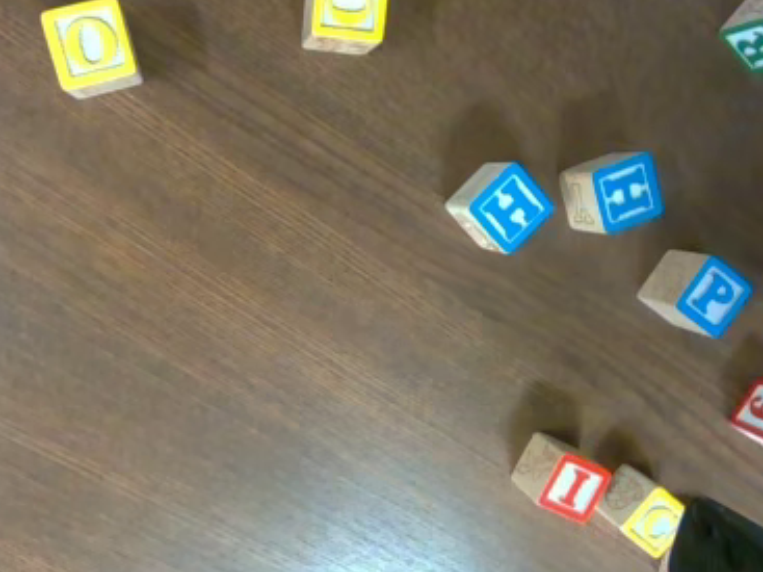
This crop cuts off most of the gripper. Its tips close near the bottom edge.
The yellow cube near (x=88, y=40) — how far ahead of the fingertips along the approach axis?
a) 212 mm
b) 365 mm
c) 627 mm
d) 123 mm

a)

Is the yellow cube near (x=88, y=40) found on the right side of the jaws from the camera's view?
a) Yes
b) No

b)

